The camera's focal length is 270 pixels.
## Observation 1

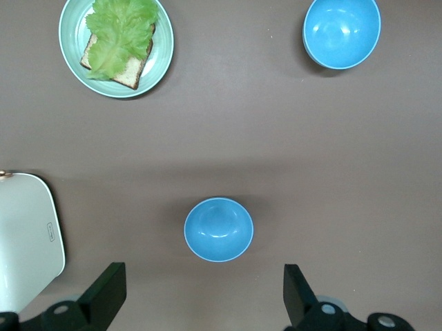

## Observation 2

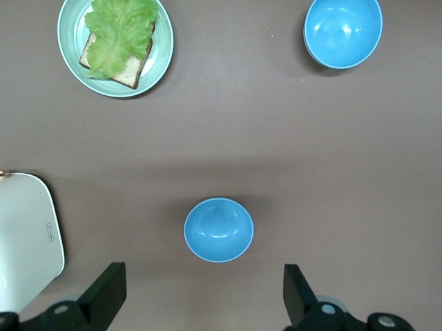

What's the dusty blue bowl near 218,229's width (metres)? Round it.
0.14 metres.

